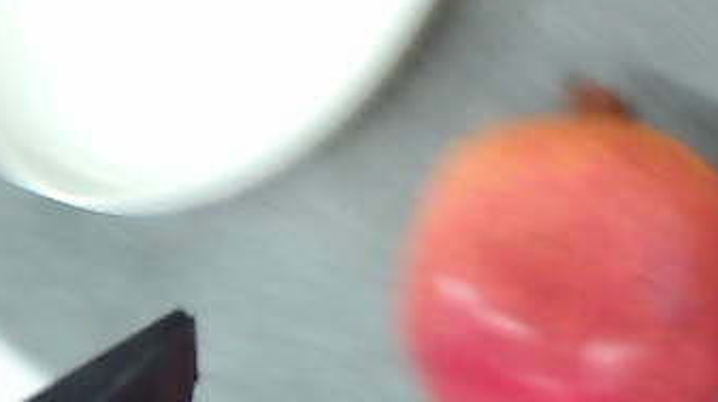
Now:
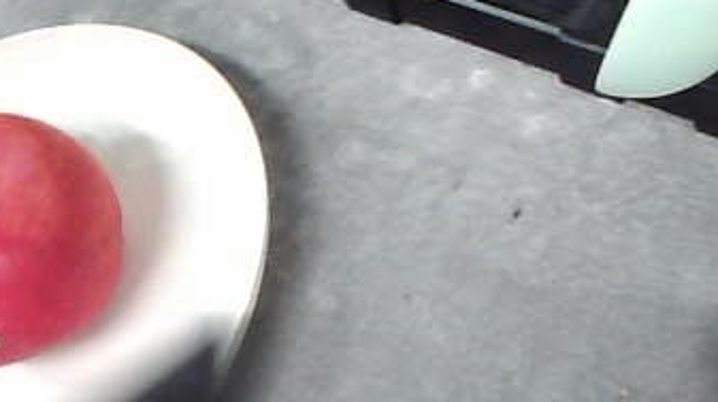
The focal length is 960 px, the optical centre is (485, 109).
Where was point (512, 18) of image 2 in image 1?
out of view
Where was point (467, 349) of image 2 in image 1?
out of view
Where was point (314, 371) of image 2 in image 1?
out of view
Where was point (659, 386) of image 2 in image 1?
out of view
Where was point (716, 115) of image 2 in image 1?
out of view
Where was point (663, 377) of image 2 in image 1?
out of view
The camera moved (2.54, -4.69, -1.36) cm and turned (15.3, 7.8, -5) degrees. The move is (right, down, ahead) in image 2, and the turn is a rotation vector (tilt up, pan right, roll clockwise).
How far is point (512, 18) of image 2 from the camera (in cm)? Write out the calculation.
Match in image 1: out of view, so can't triangulate
Estimated depth ≈ 32.2 cm
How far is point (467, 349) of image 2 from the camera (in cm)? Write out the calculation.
Match in image 1: out of view, so can't triangulate
Estimated depth ≈ 28.7 cm
